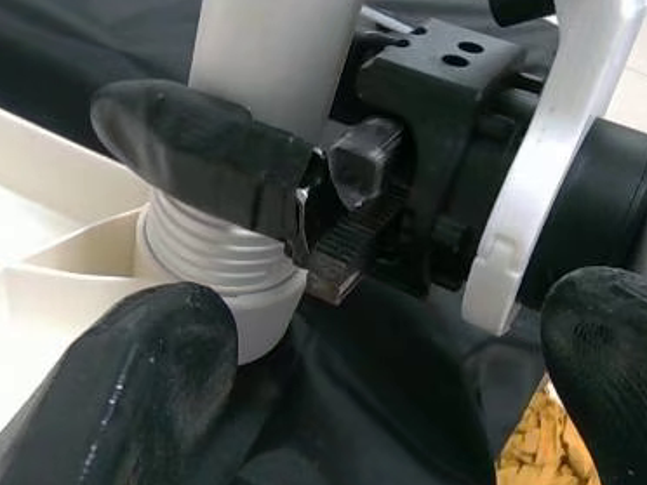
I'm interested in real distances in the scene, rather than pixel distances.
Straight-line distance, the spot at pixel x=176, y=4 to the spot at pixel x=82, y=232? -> That's roughly 169 mm.
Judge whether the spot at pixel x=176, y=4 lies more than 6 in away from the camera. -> yep
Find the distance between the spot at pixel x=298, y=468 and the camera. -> Somewhere near 182 mm.
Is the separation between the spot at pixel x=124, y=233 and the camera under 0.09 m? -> nope
